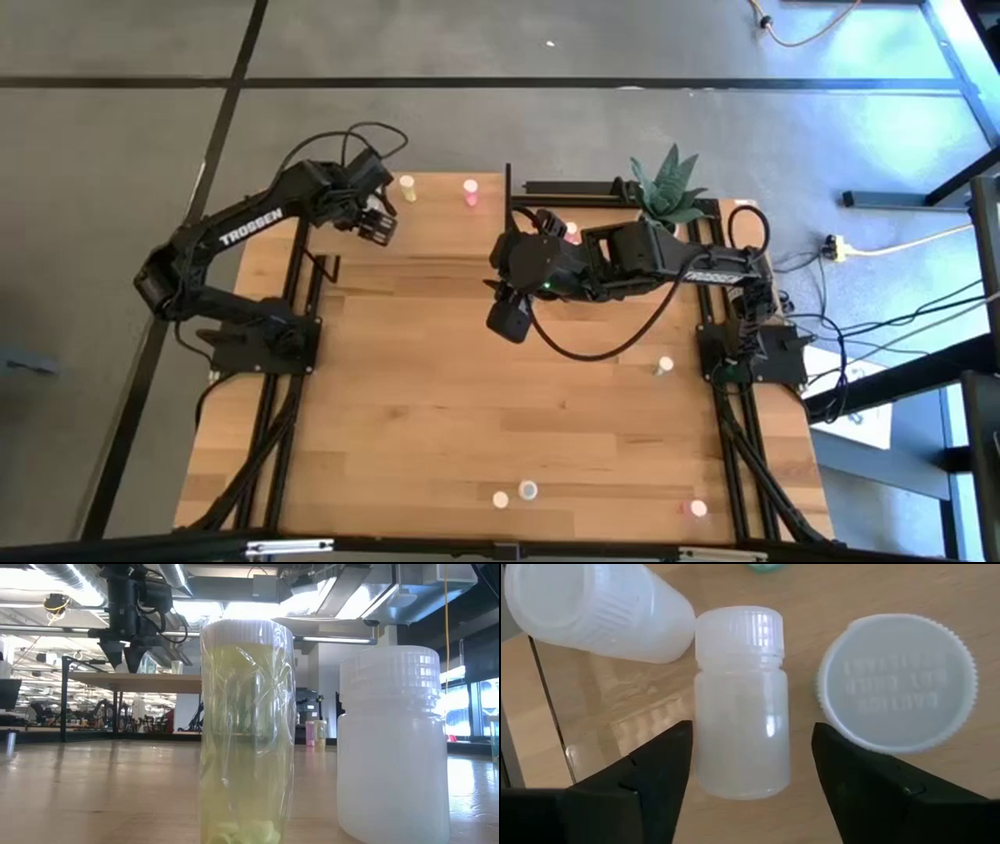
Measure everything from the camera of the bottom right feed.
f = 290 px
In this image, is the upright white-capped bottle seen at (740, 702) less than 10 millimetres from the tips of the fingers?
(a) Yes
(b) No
b
